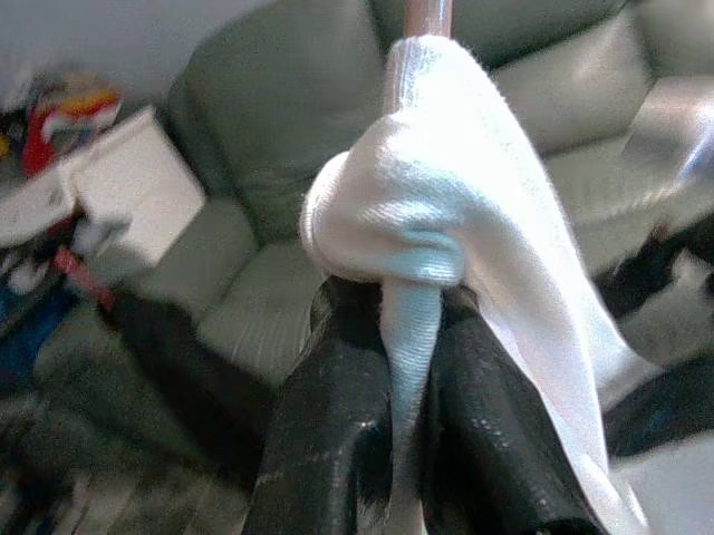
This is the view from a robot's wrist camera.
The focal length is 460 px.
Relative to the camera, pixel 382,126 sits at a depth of 6.9cm.
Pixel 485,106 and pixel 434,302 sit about 3.7cm from each other.
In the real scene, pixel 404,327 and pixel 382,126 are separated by 3.0cm, point to point.
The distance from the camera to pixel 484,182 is 6.9cm.
